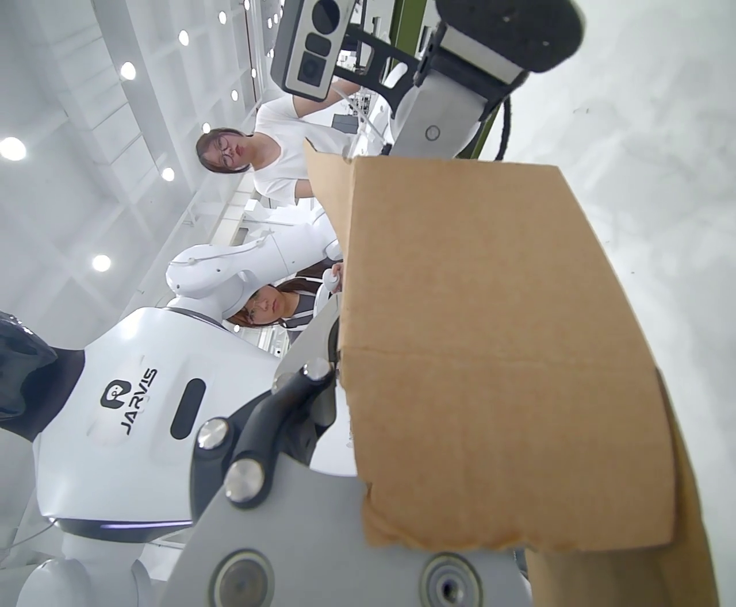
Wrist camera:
the point at [144, 452]–the point at [627, 58] distance (cm) = 65.0
the point at [593, 354] depth value (cm) = 6.5
the point at [123, 210]/the point at [627, 58] closer to camera = point at [627, 58]
